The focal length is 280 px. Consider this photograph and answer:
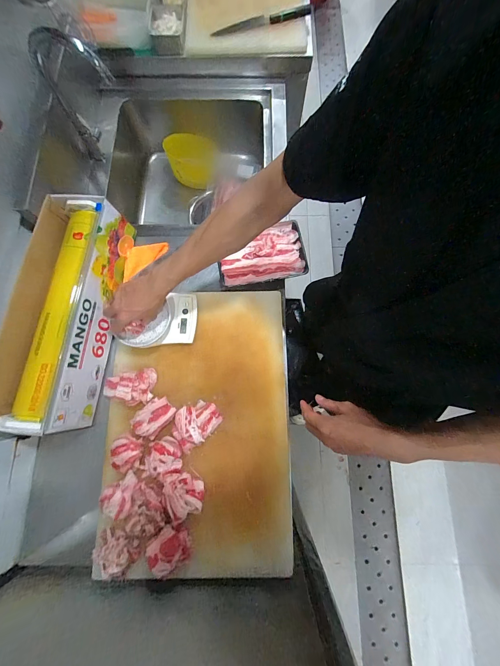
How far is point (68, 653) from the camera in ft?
1.587

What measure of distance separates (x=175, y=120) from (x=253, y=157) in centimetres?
32.8

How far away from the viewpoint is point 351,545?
131.7 centimetres

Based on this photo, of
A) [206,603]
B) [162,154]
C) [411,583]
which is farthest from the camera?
[411,583]

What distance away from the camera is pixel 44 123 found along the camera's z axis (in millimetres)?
709

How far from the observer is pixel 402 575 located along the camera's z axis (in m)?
1.318

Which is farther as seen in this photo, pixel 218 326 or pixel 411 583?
pixel 411 583

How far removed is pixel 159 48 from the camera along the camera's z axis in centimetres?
84.0

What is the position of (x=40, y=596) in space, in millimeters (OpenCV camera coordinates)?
(-391, 489, 556)

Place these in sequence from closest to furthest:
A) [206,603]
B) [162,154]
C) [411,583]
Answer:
[206,603] → [162,154] → [411,583]

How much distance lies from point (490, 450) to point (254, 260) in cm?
56.3

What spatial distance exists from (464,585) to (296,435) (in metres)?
0.995

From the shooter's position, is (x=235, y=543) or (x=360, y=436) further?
(x=235, y=543)

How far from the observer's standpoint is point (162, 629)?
1.701ft

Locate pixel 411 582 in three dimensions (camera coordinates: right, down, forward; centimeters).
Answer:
(73.1, 111.7, 132.2)

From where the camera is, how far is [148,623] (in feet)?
1.731

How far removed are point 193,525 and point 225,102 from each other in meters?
1.230

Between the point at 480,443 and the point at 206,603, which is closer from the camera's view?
the point at 480,443

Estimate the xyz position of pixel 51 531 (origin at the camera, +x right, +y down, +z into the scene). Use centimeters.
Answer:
(-40.2, 39.8, 59.4)

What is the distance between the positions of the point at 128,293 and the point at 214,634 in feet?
1.997

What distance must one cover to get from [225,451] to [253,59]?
1.162 meters

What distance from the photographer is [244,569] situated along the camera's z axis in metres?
0.571

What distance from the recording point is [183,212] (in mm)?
1160
